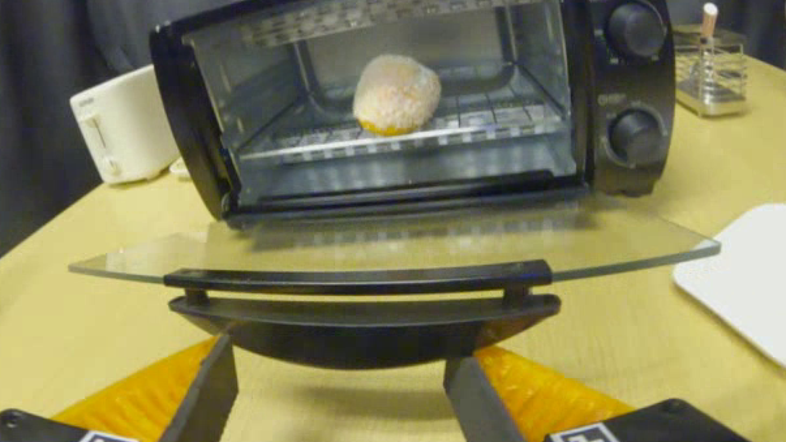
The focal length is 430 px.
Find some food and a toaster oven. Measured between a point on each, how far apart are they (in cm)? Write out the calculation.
Food: at (395, 98), depth ≈ 28.0 cm
Toaster oven: at (407, 11), depth ≈ 26.8 cm
Offset across the image ≈ 6.9 cm
Depth offset = 28.0 - 26.8 = 1.2 cm
Distance = sqrt(offset across the image^2 + depth offset^2) = sqrt(6.9^2 + 1.2^2) = 7.0 cm
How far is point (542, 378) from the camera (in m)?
0.102
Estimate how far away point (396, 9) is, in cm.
26.4
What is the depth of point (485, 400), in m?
0.095
